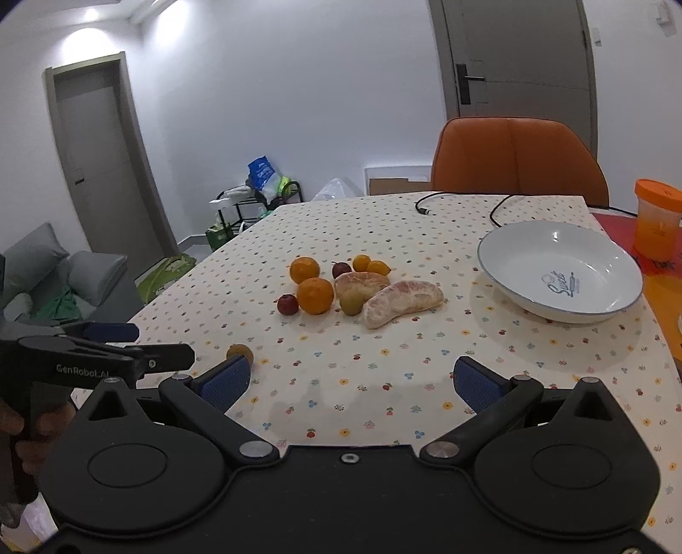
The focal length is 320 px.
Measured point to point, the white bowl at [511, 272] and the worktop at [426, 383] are 18.6 centimetres apart.
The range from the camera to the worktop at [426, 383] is 24.7 centimetres.
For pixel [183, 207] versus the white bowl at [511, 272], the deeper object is pixel [183, 207].
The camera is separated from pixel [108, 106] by 178.0 centimetres.
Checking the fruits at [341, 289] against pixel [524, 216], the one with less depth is the fruits at [341, 289].
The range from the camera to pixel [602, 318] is 22.3 centimetres.
